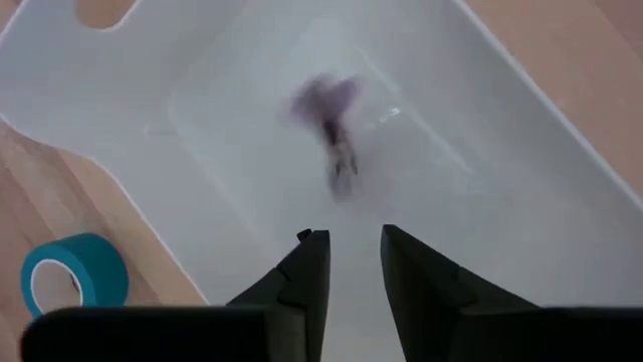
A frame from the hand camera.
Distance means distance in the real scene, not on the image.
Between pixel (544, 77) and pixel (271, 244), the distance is 0.159 meters.
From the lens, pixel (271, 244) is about 0.186 meters away.
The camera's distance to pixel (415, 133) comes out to 0.160 meters.
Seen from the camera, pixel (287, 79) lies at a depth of 0.172 meters.
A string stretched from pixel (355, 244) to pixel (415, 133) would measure 0.066 meters.
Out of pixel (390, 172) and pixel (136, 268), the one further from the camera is pixel (136, 268).
